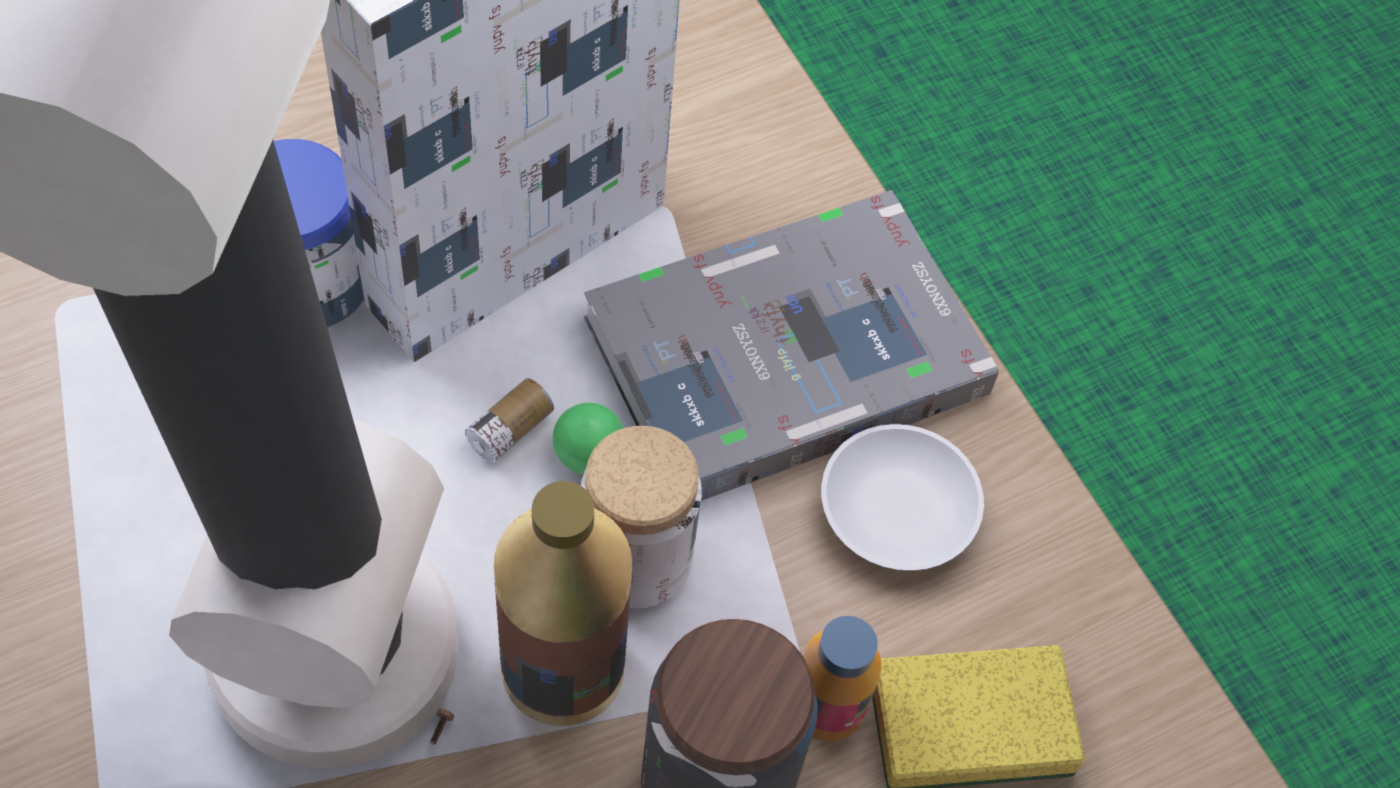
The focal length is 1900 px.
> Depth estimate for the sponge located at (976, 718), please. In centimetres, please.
105.1
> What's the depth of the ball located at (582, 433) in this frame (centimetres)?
110.7
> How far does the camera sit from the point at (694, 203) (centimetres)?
124.6
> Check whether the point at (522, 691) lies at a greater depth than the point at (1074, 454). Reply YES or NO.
NO
